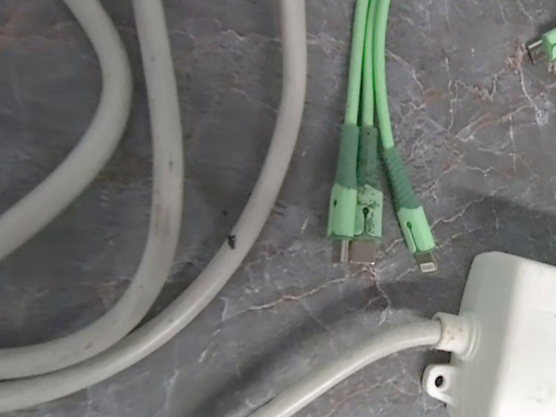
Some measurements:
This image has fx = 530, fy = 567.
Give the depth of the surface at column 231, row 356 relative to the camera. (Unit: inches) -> Approximately 6.2 inches.
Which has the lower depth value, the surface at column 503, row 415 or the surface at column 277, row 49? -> The surface at column 503, row 415.
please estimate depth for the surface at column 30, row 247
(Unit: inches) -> Approximately 5.9 inches.
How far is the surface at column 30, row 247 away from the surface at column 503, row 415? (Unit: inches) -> Approximately 5.1 inches.
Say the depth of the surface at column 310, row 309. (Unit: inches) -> Approximately 6.3 inches.
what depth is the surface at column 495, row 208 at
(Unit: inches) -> Approximately 6.8 inches.
